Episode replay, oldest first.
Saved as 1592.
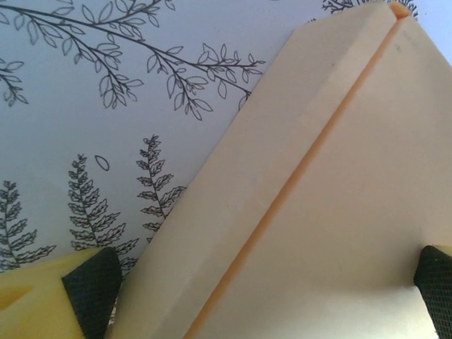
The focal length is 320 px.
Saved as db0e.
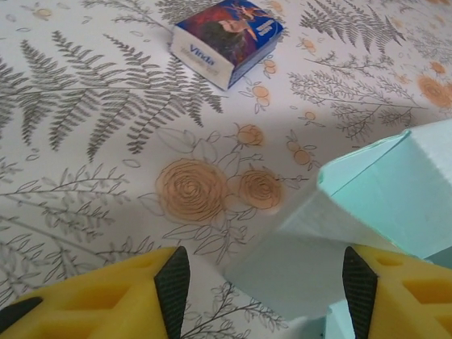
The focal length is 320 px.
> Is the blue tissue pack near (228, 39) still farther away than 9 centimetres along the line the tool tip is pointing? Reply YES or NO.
YES.
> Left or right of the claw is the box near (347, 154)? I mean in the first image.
To grasp the box near (347, 154), the jaws have to slide right.
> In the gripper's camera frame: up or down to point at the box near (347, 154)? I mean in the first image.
Pointing the TCP at the box near (347, 154) means moving it in the image up.
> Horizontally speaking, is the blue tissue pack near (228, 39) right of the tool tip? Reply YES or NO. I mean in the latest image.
NO.
